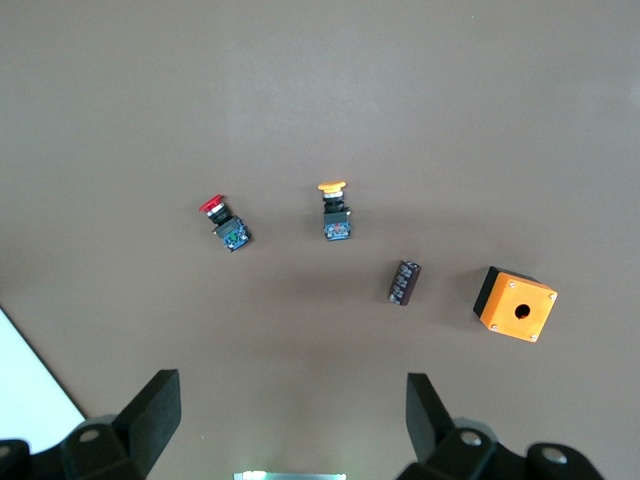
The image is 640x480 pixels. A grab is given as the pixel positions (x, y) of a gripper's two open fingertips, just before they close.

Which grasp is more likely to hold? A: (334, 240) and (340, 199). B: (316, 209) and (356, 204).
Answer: B

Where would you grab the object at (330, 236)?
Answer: [[317, 212], [356, 207]]

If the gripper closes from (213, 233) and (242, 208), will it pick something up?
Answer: Yes

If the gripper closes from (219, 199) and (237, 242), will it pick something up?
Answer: No

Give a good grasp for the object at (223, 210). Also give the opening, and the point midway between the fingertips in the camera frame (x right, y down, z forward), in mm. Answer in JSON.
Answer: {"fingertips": [[209, 233], [247, 209]], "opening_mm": 68, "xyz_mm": [-136, -29, 563]}

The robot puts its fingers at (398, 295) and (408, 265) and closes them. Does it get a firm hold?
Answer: No

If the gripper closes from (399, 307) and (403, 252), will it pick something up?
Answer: Yes

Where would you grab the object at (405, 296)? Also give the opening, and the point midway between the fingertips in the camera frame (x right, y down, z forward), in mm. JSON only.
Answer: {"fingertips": [[387, 275], [418, 285]], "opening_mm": 48, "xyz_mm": [120, 58, 577]}

